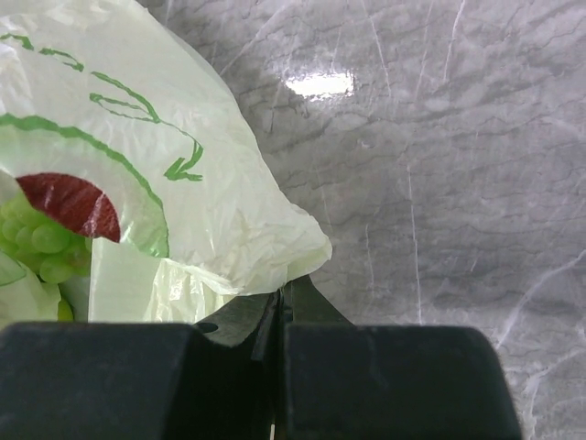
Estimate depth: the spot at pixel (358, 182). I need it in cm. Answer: 17.6cm.
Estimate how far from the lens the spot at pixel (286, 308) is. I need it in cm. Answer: 9.1cm.
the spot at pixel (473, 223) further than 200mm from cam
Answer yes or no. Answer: No.
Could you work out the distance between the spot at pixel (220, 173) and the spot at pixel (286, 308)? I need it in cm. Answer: 5.0cm.
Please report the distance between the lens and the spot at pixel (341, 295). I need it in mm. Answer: 193mm.
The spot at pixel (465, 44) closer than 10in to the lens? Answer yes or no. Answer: Yes.
